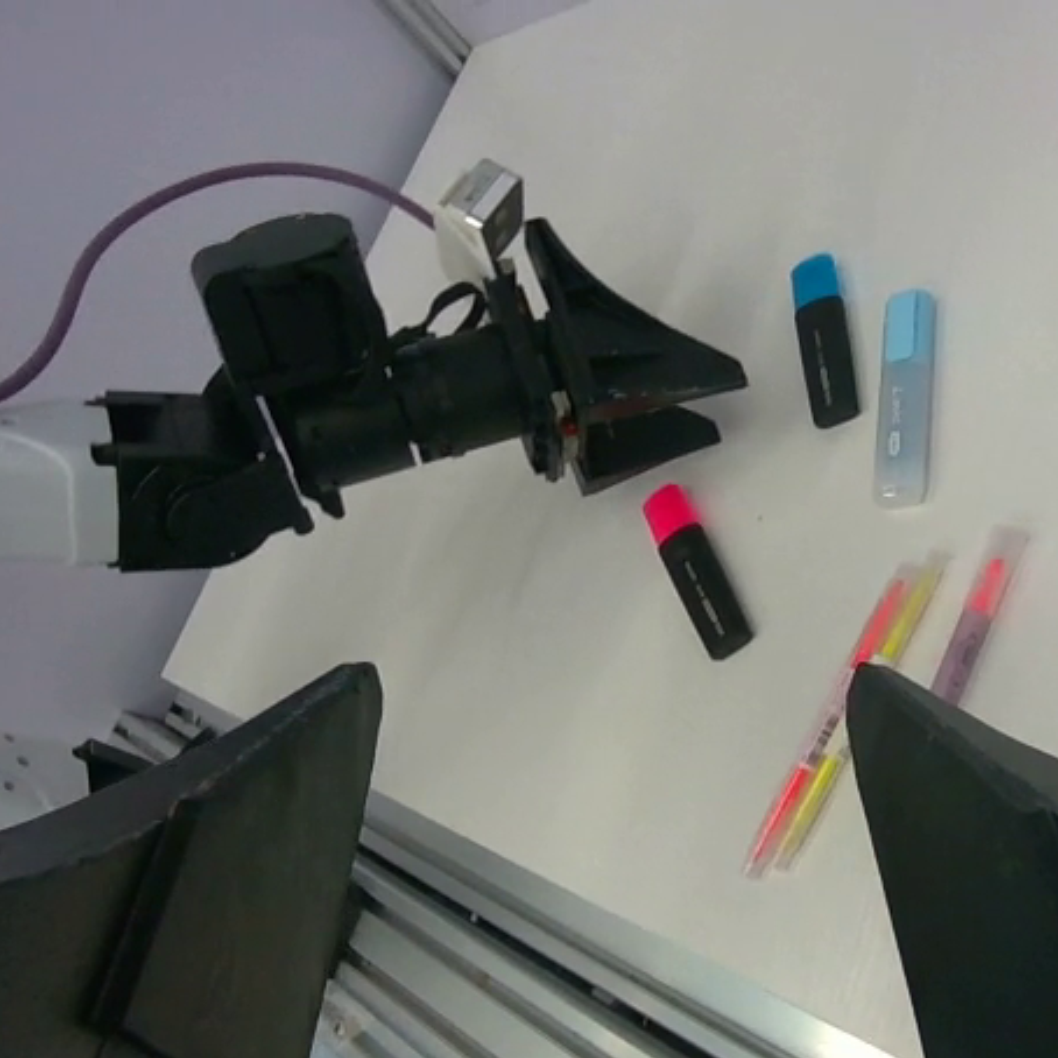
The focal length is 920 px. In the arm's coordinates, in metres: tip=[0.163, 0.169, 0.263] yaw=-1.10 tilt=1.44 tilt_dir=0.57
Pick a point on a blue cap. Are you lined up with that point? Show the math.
Blue cap: at (910, 308)
Spot straight below the gripper: (1042, 911)
Gap right in the image ~ 0.007 m (measured parallel to the ground, though from here the point appears left of the landing spot)
Gap up in the image ~ 0.281 m
Image right, in the arm's axes = (cos(yaw), sin(yaw)) = (cos(-1.10), sin(-1.10)) = (0.454, -0.891)
Image up, in the arm's axes = (-sin(yaw), cos(yaw)) = (0.891, 0.454)
Move = gap right * image right + gap up * image up = 0.007 * (0.454, -0.891) + 0.281 * (0.891, 0.454) = (0.254, 0.121) m
New position = tip + move = (0.163, 0.169) + (0.254, 0.121) = (0.417, 0.290) m
Length of the move = sqrt(0.254**2 + 0.121**2) = 0.281 m
Lined up (within 0.02 m)? 0.281 >= 0.02, so no
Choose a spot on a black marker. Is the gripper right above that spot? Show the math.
Black marker: at (823, 327)
Spot straight below the gripper: (1042, 911)
Gap right in the image ~ -0.037 m
Gap up in the image ~ 0.293 m
Image right, in the arm's axes = (cos(yaw), sin(yaw)) = (cos(-1.10), sin(-1.10)) = (0.454, -0.891)
Image up, in the arm's axes = (-sin(yaw), cos(yaw)) = (0.891, 0.454)
Move = gap right * image right + gap up * image up = -0.037 * (0.454, -0.891) + 0.293 * (0.891, 0.454) = (0.244, 0.166) m
New position = tip + move = (0.163, 0.169) + (0.244, 0.166) = (0.407, 0.335) m
Length of the move = sqrt(0.244**2 + 0.166**2) = 0.295 m
Lined up (within 0.02 m)? 0.295 >= 0.02, so no
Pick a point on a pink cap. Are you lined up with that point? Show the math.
Pink cap: at (667, 511)
Spot straight below the gripper: (1042, 911)
Gap right in the image ~ -0.138 m
Gap up in the image ~ 0.217 m
Image right, in the arm's axes = (cos(yaw), sin(yaw)) = (cos(-1.10), sin(-1.10)) = (0.454, -0.891)
Image up, in the arm's axes = (-sin(yaw), cos(yaw)) = (0.891, 0.454)
Move = gap right * image right + gap up * image up = -0.138 * (0.454, -0.891) + 0.217 * (0.891, 0.454) = (0.131, 0.221) m
New position = tip + move = (0.163, 0.169) + (0.131, 0.221) = (0.294, 0.390) m
Length of the move = sqrt(0.131**2 + 0.221**2) = 0.257 m
Lined up (within 0.02 m)? 0.257 >= 0.02, so no
